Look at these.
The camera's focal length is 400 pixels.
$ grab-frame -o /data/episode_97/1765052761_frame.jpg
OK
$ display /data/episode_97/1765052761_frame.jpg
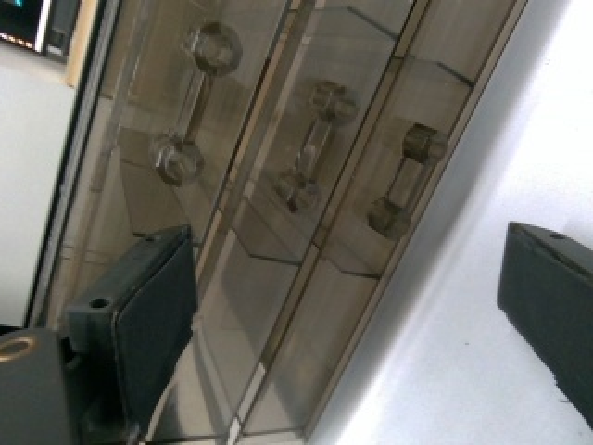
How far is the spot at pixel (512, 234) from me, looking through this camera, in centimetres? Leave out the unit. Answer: 8.7
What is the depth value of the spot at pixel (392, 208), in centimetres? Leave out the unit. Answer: 12.9
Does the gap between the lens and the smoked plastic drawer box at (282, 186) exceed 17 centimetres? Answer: No
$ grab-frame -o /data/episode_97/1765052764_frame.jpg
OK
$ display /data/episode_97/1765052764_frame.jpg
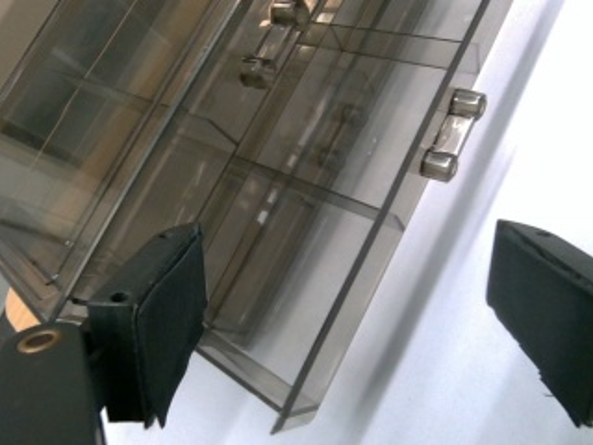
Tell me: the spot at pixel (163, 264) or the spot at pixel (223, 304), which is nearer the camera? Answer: spot at pixel (163, 264)
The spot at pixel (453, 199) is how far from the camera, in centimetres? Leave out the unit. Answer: 18.3
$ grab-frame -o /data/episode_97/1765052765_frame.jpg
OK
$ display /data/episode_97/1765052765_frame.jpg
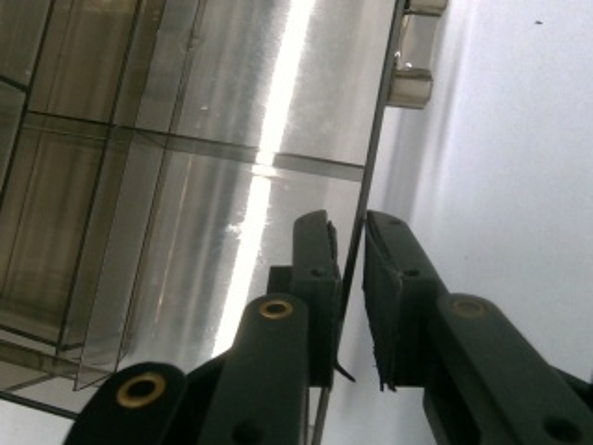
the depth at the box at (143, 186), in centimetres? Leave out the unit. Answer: 15.8
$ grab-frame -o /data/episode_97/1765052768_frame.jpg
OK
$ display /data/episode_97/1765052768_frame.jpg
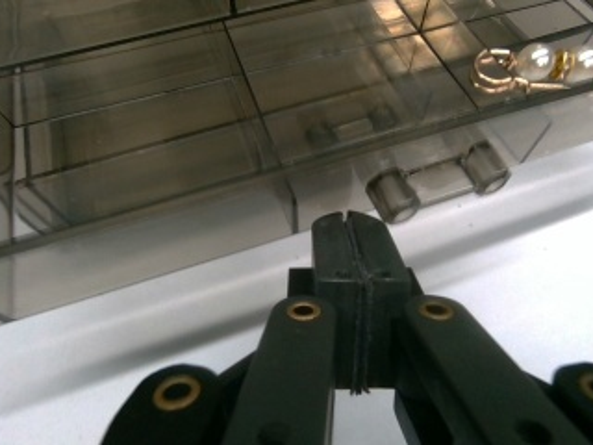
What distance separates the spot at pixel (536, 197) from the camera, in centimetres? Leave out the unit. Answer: 15.8
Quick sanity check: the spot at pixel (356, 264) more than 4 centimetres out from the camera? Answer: Yes
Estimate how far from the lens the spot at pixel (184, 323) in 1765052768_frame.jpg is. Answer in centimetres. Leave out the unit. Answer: 13.6
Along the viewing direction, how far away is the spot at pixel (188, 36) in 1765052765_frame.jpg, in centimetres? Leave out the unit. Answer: 16.3
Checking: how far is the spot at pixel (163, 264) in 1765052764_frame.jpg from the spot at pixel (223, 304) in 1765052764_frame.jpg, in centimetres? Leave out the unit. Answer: 10.7
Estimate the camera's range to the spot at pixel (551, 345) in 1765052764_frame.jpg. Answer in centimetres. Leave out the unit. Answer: 7.8
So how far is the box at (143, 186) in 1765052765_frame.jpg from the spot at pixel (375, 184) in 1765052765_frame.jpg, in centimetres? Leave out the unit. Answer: 8.9
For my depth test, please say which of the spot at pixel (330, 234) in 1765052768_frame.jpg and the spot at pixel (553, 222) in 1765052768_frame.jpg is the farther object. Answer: spot at pixel (553, 222) in 1765052768_frame.jpg
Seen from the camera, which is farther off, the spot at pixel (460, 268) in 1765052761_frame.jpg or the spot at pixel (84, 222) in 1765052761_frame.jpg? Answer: spot at pixel (460, 268) in 1765052761_frame.jpg
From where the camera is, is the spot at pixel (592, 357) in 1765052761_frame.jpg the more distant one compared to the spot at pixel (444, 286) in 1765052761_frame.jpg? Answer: No
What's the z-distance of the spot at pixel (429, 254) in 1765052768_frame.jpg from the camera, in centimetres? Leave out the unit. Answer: 14.7
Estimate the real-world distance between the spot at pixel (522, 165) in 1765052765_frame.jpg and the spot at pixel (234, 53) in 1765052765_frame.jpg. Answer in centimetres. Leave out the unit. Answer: 11.5
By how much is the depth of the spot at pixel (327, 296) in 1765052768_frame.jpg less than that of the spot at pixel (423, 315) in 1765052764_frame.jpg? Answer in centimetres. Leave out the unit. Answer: 9.6
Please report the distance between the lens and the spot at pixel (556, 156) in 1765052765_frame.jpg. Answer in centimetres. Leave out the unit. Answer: 12.9
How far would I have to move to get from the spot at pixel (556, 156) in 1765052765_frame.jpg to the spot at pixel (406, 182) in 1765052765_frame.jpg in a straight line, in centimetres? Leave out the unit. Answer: 4.8
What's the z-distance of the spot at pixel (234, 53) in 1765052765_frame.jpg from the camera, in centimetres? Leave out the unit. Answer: 16.1
